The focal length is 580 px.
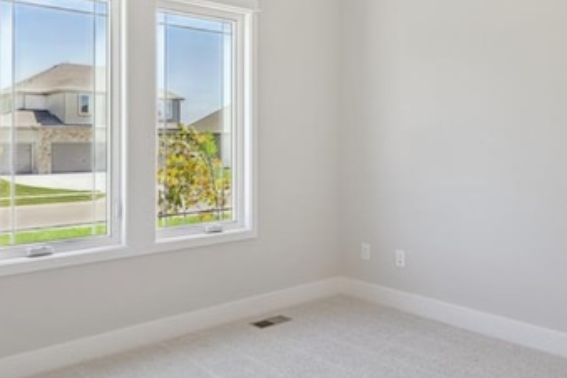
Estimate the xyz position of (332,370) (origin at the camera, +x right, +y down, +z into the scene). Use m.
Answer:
(0.25, 0.93, 3.13)

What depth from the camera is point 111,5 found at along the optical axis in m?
3.25

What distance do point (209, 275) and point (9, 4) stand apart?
2.01 m

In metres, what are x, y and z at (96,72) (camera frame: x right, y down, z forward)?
(-1.09, -0.67, 3.26)

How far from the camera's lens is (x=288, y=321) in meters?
3.89

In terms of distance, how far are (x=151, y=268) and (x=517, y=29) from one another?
2622 millimetres

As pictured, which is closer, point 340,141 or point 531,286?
point 531,286

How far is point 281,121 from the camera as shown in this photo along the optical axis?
416 centimetres

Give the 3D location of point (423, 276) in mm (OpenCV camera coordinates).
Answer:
(950, 588, 4080)

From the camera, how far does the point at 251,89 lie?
3958 millimetres

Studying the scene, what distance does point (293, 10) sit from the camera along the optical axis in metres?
4.16

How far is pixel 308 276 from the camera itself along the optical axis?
4.42 meters

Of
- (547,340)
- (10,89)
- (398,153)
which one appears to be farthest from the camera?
(398,153)

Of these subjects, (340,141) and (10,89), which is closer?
(10,89)

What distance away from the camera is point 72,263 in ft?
10.2

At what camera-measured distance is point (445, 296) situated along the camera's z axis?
156 inches

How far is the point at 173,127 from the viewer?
368 cm

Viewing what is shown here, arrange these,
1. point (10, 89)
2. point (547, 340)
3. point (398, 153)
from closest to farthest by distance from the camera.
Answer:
point (10, 89)
point (547, 340)
point (398, 153)

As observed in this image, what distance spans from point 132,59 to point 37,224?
108 cm

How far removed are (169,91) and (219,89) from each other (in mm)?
421

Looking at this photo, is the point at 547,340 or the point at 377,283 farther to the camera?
the point at 377,283

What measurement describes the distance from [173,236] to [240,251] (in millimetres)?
509

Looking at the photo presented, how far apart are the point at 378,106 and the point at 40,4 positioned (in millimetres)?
2422
